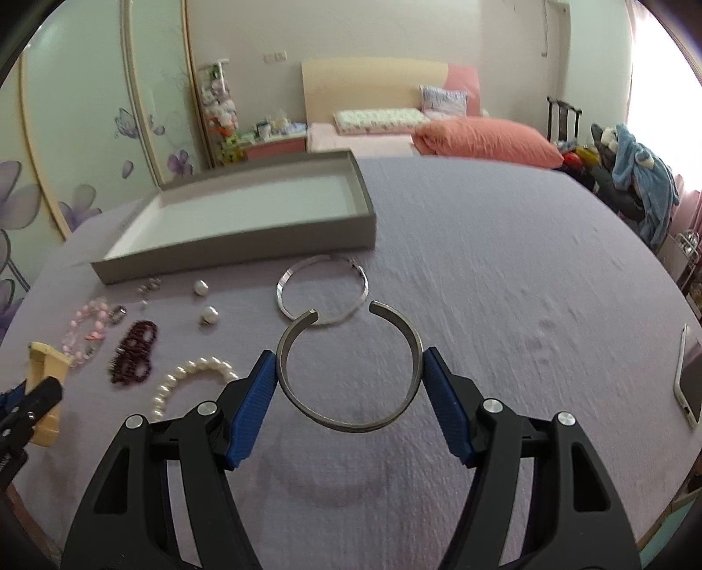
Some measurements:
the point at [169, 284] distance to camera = 22 cm
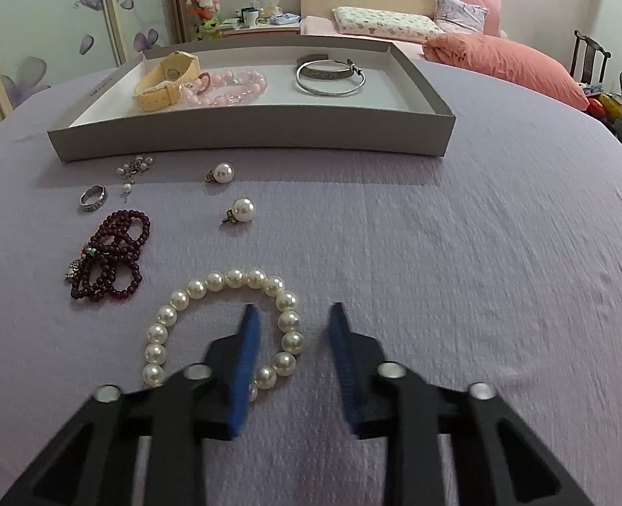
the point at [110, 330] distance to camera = 12 cm
